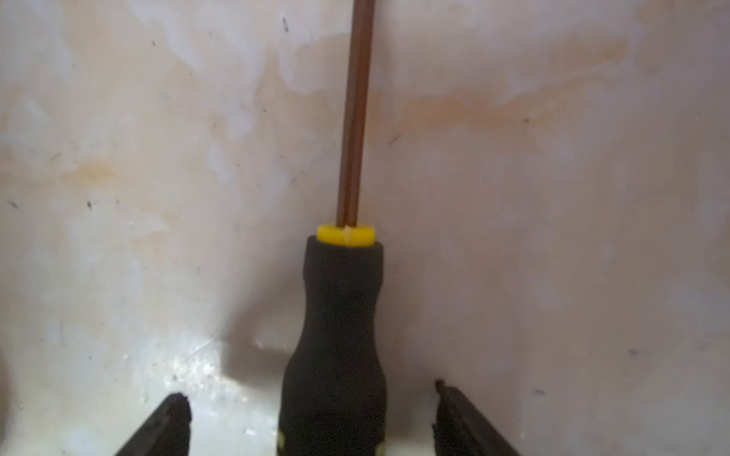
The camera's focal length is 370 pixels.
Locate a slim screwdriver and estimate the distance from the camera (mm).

<334, 346>, 84 mm

